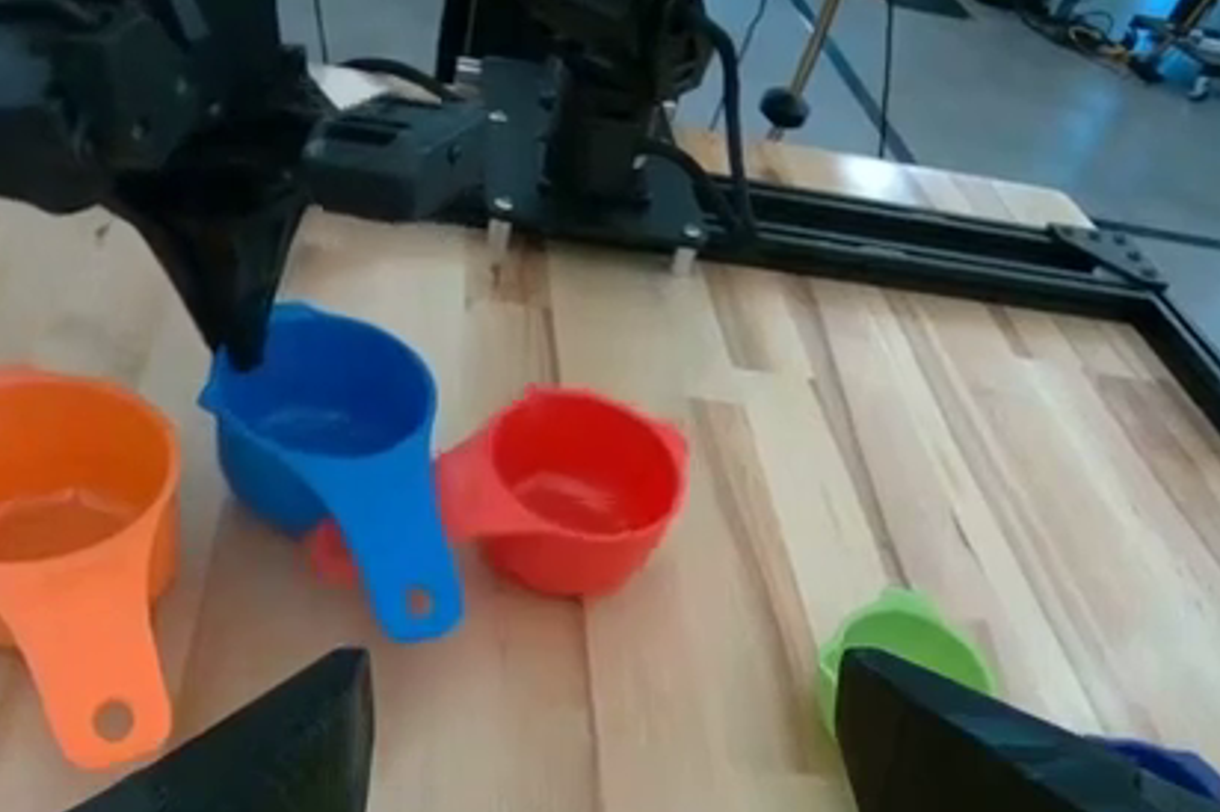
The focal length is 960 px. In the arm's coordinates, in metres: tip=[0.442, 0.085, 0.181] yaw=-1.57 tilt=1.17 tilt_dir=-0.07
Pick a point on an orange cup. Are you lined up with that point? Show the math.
Orange cup: at (25, 481)
Spot straight below the gripper: below the image
Gap right in the image ≈ -0.165 m
Gap up in the image ≈ 0.190 m
Image right, in the arm's axes = (cos(yaw), sin(yaw)) = (cos(-1.57), sin(-1.57)) = (0.001, -1.000)
Image up, in the arm's axes = (-sin(yaw), cos(yaw)) = (1.000, 0.001)
Move = gap right · image right + gap up · image up = -0.165 · (0.001, -1.000) + 0.190 · (1.000, 0.001) = (0.190, 0.165) m
Goal = tip + move = (0.442, 0.085) + (0.190, 0.165) = (0.632, 0.250) m
Distance to move = √(0.190² + 0.165²) = 0.252 m
Lined up (within 0.02 m)? 0.252 ≥ 0.02, so no
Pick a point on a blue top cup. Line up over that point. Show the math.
Blue top cup: at (321, 419)
Spot straight below the gripper: below the image
Gap right in the image ≈ -0.068 m
Gap up in the image ≈ 0.240 m
Image right, in the arm's axes = (cos(yaw), sin(yaw)) = (cos(-1.57), sin(-1.57)) = (0.001, -1.000)
Image up, in the arm's axes = (-sin(yaw), cos(yaw)) = (1.000, 0.001)
Move = gap right · image right + gap up · image up = -0.068 · (0.001, -1.000) + 0.240 · (1.000, 0.001) = (0.240, 0.068) m
Goal = tip + move = (0.442, 0.085) + (0.240, 0.068) = (0.682, 0.153) m
Distance to move = √(0.240² + 0.068²) = 0.249 m
Lined up already (within 0.02 m)? 0.249 ≥ 0.02, so no
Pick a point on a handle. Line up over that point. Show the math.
Handle: at (78, 620)
Spot straight below the gripper: below the image
Gap right in the image ≈ -0.116 m
Gap up in the image ≈ 0.110 m
Image right, in the arm's axes = (cos(yaw), sin(yaw)) = (cos(-1.57), sin(-1.57)) = (0.001, -1.000)
Image up, in the arm's axes = (-sin(yaw), cos(yaw)) = (1.000, 0.001)
Move = gap right · image right + gap up · image up = -0.116 · (0.001, -1.000) + 0.110 · (1.000, 0.001) = (0.110, 0.116) m
Goal = tip + move = (0.442, 0.085) + (0.110, 0.116) = (0.552, 0.201) m
Distance to move = √(0.110² + 0.116²) = 0.160 m
Lined up already (within 0.02 m)? 0.160 ≥ 0.02, so no
